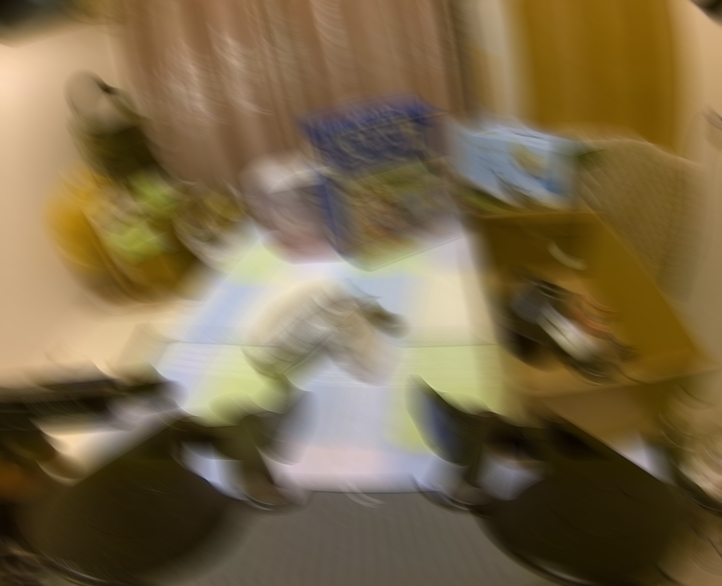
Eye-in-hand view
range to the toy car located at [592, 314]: 16.2 inches
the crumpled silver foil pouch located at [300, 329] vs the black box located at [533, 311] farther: the crumpled silver foil pouch
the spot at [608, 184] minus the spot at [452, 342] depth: 5.4 inches
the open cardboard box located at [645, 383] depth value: 8.3 inches
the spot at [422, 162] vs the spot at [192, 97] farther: the spot at [192, 97]
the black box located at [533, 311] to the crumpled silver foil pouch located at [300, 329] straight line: 12.7 inches
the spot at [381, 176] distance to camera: 23.0 inches
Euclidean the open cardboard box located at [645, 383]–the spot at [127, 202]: 78.1 inches
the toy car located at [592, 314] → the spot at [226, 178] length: 75.5 inches
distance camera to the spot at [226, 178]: 69.2 inches
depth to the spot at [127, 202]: 55.0 inches
